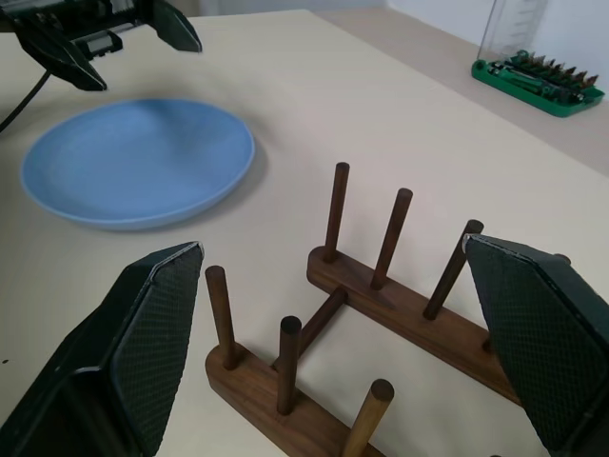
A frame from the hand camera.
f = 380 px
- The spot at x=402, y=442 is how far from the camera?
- 19.3 cm
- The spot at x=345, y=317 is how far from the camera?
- 24.6 cm
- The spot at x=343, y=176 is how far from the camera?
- 20.8 cm
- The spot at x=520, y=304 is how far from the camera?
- 7.8 cm
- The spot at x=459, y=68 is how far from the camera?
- 60.2 cm
